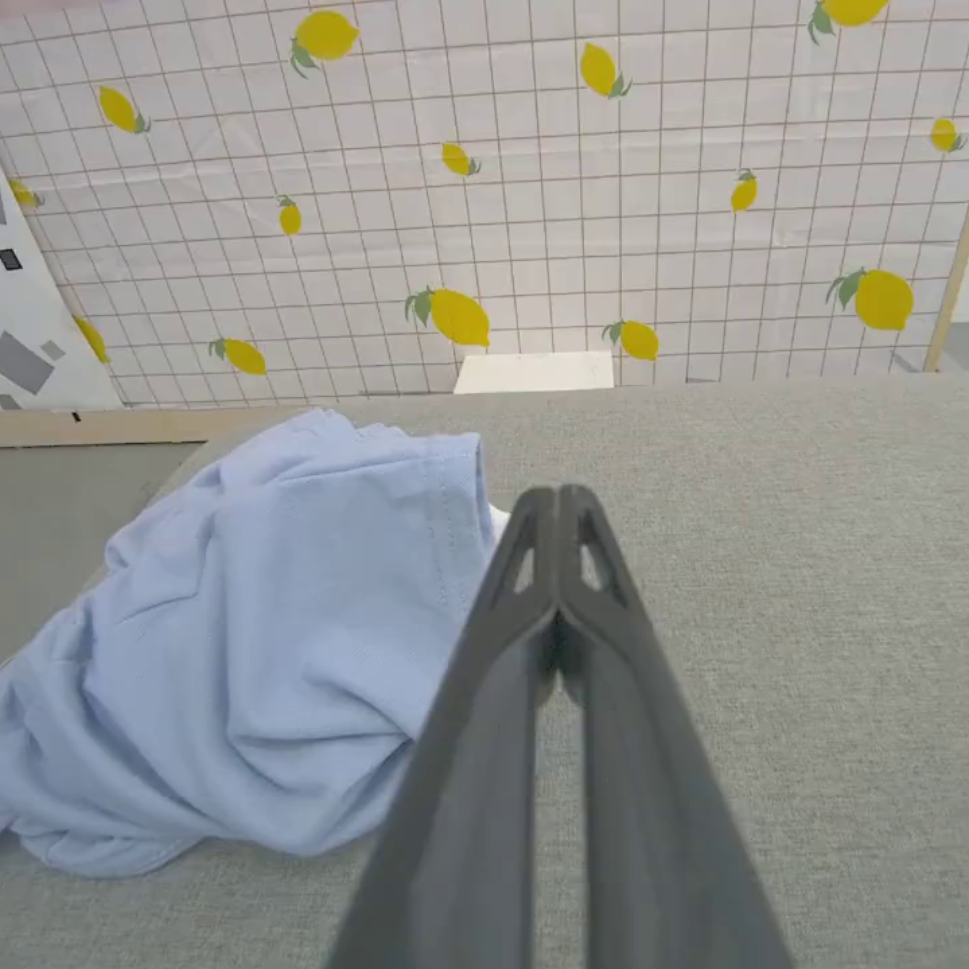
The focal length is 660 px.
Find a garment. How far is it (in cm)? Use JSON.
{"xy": [207, 704], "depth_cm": 19.9}
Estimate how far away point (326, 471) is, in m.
0.212
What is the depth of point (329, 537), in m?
0.208
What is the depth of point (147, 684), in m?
0.205
